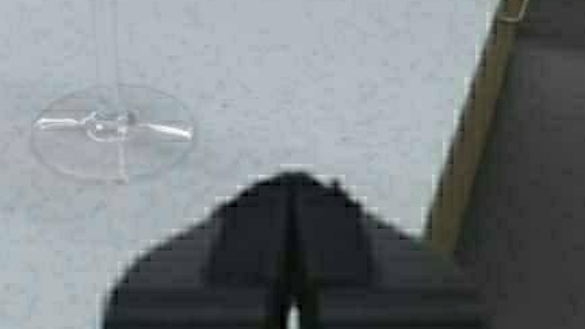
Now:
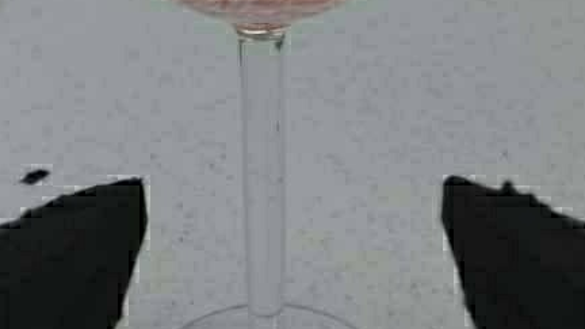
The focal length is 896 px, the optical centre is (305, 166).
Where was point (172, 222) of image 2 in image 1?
[74, 41]
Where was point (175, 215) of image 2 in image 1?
[76, 37]
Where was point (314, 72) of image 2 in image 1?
out of view
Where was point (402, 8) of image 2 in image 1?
out of view
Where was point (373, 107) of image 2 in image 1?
out of view
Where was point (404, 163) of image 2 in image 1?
[236, 14]
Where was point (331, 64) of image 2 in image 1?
out of view
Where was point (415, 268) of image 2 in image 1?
[223, 72]
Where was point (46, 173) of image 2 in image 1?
out of view
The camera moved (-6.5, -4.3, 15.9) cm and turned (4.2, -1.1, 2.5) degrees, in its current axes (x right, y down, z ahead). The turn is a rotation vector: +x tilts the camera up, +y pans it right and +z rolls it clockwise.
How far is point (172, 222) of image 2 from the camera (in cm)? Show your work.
In image 1: (74, 41)
Lens distortion: small
With the camera's turn undone = (74, 41) rotated by (-4.2, 1.1, -2.5) degrees = (90, 117)
Parallax in y = 117 - 222 = -105 px
Pixels from centre = 117 - 166 = -49 px
Depth = (focal length * move down - pixels from centre * move ahead) / parallax = (896 * (-4.3) - (-49) * 15.9) / (-105) = (-3852.8 - (-779.1)) / (-105) = -3073.7 / (-105) = 29.3 cm
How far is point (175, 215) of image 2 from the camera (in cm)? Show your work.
In image 1: (76, 37)
Lens distortion: small
With the camera's turn undone = (76, 37) rotated by (-4.2, 1.1, -2.5) degrees = (92, 113)
Parallax in y = 113 - 215 = -102 px
Pixels from centre = 113 - 166 = -53 px
Depth = (focal length * move down - pixels from centre * move ahead) / parallax = (896 * (-4.3) - (-53) * 15.9) / (-102) = (-3852.8 - (-842.7)) / (-102) = -3010.1 / (-102) = 29.5 cm
